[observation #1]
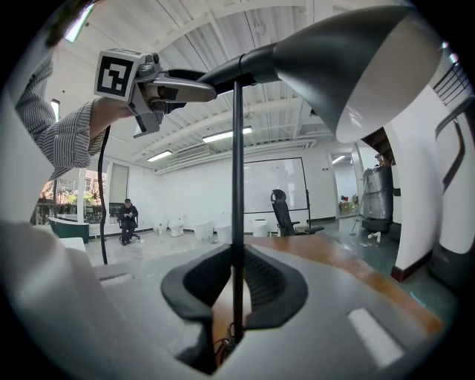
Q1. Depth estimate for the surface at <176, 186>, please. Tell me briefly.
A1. Roughly 4.17 metres from the viewpoint.

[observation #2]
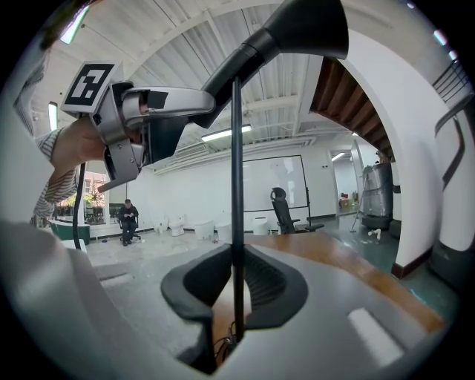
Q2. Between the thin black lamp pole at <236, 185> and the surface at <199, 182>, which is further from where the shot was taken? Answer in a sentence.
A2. The more distant is the surface at <199, 182>.

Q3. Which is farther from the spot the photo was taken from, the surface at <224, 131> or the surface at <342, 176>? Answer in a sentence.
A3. The surface at <342, 176> is farther.

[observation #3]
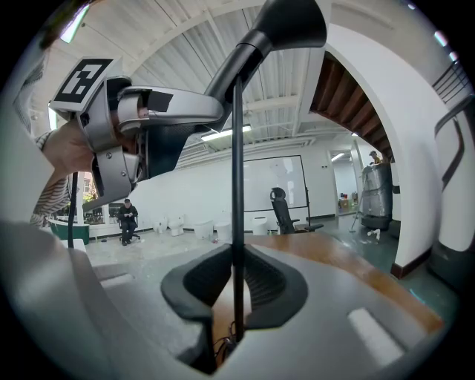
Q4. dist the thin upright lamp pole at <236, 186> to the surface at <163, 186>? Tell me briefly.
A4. Just about 5.36 metres.

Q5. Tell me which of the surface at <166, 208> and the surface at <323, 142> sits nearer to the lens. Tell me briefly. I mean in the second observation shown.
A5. Should be the surface at <323, 142>.

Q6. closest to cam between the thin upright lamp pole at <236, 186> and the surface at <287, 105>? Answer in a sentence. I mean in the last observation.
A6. The thin upright lamp pole at <236, 186> is the nearer one.

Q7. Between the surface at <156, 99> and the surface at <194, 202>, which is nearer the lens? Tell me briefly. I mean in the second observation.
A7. The surface at <156, 99>, it seems.

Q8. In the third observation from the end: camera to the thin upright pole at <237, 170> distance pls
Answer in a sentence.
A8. I'd estimate 0.10 metres.

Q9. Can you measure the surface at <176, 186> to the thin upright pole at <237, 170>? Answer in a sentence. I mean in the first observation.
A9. I'd say 4.76 metres.

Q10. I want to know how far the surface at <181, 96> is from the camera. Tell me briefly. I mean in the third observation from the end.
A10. 0.12 metres.

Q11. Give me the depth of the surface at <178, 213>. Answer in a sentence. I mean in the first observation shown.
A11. That's 4.04 metres.

